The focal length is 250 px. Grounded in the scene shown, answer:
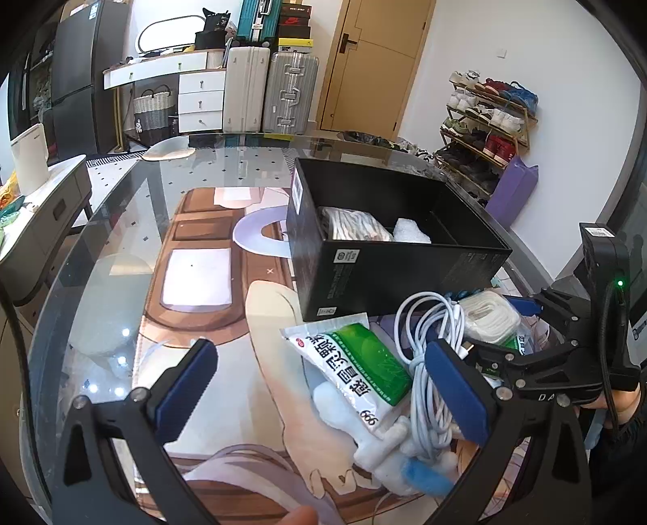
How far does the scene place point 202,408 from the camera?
4.57 inches

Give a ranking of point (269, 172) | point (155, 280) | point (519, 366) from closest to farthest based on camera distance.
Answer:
point (519, 366) < point (155, 280) < point (269, 172)

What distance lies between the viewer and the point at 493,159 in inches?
46.69

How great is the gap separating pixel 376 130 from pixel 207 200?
263.4 cm

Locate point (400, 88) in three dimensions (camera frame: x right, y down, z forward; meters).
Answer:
(0.822, -1.884, 2.000)

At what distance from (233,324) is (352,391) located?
93 mm

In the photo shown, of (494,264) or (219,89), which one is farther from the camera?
(219,89)

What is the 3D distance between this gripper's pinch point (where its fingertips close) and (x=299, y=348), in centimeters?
1.9

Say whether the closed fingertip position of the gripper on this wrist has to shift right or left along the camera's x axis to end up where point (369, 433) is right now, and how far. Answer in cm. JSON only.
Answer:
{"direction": "right", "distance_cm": 2.3}

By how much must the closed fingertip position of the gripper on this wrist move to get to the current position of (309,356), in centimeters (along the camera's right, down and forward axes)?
(-0.7, 1.5, 0.4)

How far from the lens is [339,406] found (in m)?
0.117

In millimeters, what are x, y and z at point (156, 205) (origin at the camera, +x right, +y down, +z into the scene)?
(-203, -77, 247)

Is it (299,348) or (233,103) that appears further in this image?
(233,103)

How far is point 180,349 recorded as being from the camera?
0.454ft

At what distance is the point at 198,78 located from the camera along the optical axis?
119.3 centimetres

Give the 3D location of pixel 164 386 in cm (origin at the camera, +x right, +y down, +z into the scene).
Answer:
(-5.3, 4.0, 6.5)

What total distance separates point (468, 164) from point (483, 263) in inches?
68.99

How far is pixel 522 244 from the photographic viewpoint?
1.266 m

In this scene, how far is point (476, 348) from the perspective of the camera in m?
0.148

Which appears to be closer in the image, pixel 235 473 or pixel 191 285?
pixel 235 473

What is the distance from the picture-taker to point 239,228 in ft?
0.770

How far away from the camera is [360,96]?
2.025 meters

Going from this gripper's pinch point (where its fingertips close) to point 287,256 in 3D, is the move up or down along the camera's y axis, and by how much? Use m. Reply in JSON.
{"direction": "up", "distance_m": 0.046}

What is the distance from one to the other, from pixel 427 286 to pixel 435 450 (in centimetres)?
11.9

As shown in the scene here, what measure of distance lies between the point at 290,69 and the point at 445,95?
1.416m

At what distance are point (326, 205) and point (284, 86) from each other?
1730mm

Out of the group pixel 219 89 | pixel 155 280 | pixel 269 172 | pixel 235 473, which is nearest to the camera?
pixel 235 473
